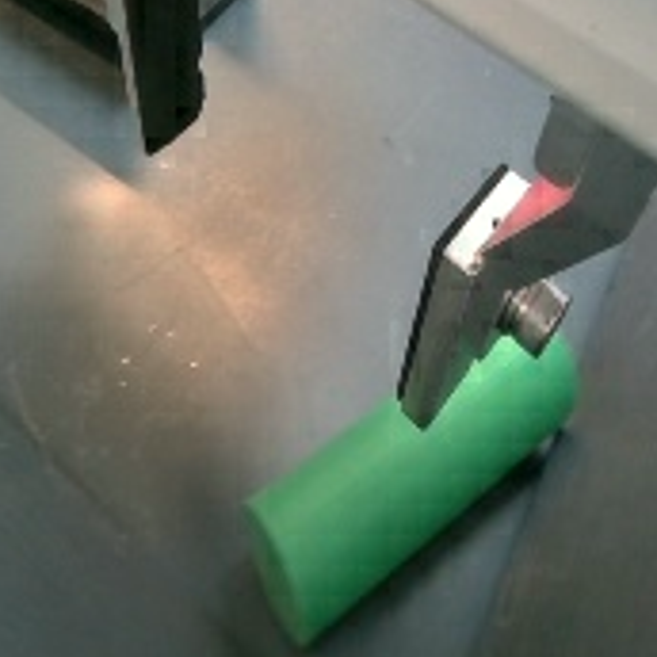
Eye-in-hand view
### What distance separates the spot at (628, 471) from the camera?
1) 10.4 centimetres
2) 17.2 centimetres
2

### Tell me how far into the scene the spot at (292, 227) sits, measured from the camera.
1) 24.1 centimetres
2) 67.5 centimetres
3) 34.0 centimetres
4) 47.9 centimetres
1

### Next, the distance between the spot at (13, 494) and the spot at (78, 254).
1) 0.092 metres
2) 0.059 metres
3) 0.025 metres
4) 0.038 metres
1

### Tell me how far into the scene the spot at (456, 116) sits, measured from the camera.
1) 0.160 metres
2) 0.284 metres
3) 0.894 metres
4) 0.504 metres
2

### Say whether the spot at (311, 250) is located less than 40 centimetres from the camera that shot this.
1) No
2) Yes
2

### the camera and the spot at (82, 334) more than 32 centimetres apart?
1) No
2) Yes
1

